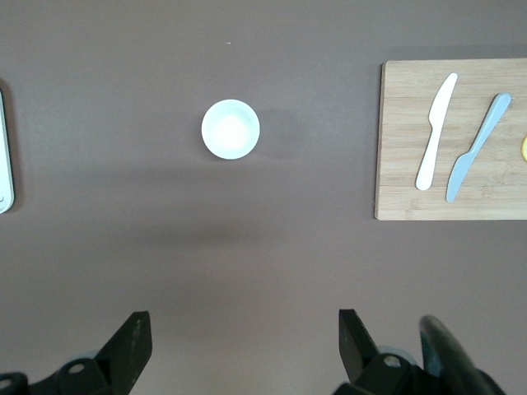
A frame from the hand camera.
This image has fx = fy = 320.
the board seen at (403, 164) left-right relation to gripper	Right
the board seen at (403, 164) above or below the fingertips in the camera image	Above
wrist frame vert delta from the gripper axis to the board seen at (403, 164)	Up by 7.5 centimetres
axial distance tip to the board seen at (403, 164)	33.1 centimetres
